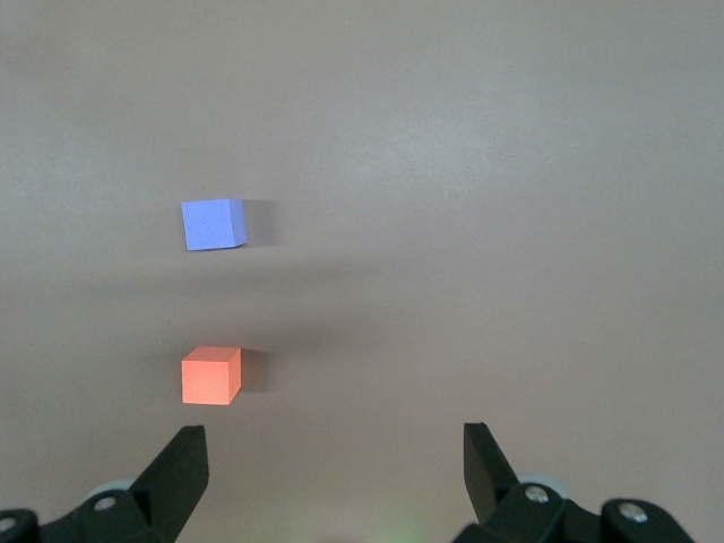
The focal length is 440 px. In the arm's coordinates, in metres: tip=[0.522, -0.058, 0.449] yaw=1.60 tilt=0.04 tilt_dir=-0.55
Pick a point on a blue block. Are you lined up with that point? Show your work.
Blue block: at (215, 225)
Going straight down, the gripper lands at: (360, 268)
Offset right in the picture ≈ -0.175 m
Offset up in the picture ≈ 0.064 m
Picture right, in the arm's axes = (cos(yaw), sin(yaw)) = (cos(1.60), sin(1.60)) = (-0.029, 1.000)
Picture up, in the arm's axes = (-sin(yaw), cos(yaw)) = (-1.000, -0.029)
Move = offset right · picture right + offset up · picture up = -0.175 · (-0.029, 1.000) + 0.064 · (-1.000, -0.029) = (-0.059, -0.177) m
Goal = tip + move = (0.522, -0.058) + (-0.059, -0.177) = (0.463, -0.235) m
Distance to move = √((-0.059)² + (-0.177)²) = 0.187 m
Lined up (within 0.02 m)? 0.187 ≥ 0.02, so no
